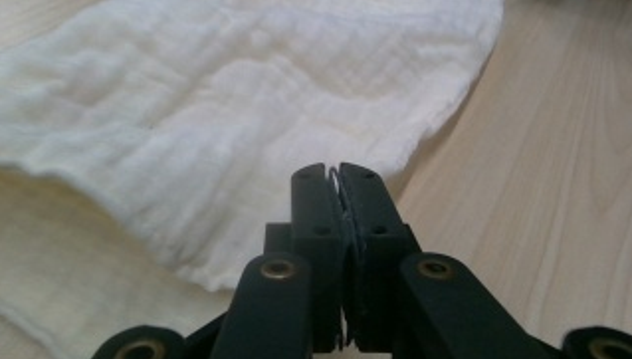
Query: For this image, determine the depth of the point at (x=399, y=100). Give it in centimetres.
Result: 18.6
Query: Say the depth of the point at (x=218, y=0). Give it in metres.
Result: 0.186
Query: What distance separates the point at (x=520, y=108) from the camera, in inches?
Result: 8.1
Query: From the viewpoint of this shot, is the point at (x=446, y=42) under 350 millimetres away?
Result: yes
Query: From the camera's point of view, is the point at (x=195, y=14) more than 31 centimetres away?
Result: no
